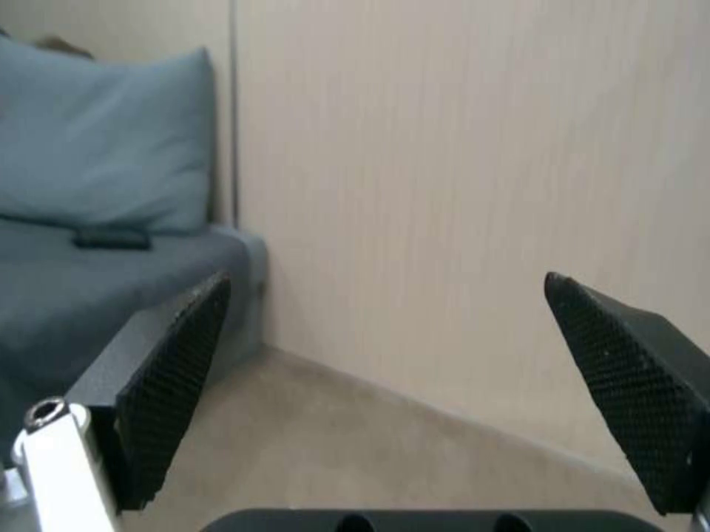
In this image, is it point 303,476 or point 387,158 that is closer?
point 303,476

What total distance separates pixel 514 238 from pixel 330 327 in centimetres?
55.1

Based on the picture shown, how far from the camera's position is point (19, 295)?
613 millimetres

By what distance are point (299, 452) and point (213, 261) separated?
16.75 inches

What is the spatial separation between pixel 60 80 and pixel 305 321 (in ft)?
2.916

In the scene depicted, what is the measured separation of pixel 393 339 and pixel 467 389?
0.223 metres

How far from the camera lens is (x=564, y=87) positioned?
2.403 feet

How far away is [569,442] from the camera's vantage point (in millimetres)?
866

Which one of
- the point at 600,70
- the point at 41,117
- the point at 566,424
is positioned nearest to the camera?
the point at 600,70

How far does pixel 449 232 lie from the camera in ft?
2.934

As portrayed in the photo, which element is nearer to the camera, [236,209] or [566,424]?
[566,424]

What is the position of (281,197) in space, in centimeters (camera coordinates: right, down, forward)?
(-22.6, -15.2, 108.4)

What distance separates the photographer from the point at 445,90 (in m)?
0.832

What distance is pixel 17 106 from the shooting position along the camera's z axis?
1022 mm

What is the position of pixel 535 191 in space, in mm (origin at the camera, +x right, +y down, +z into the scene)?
(400, -123, 795)

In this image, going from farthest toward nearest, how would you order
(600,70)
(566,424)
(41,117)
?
(41,117) > (566,424) > (600,70)

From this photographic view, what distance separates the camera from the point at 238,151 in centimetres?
111.9

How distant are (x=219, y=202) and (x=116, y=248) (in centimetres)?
35.7

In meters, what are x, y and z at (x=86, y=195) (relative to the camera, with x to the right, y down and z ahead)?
(-0.735, -0.142, 0.969)

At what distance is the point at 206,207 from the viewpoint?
1093mm

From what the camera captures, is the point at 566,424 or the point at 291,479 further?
the point at 566,424

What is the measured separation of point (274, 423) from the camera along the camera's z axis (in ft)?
2.920

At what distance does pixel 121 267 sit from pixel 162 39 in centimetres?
67.0
